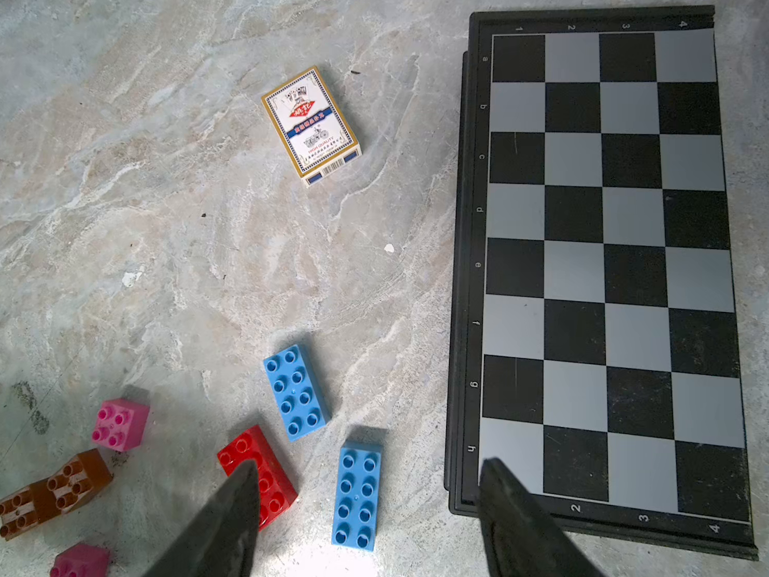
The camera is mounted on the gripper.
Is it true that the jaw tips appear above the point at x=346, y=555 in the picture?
Yes.
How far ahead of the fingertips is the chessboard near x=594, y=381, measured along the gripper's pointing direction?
The chessboard near x=594, y=381: 11.8cm.
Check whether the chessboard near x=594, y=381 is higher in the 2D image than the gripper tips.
Yes.
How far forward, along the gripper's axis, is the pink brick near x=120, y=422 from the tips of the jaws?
Approx. 14.4cm.
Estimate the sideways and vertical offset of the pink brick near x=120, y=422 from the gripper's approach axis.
Move the gripper 20.2cm left and 13.9cm down.
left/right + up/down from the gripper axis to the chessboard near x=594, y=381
Shift 15.1cm right and 7.2cm down.
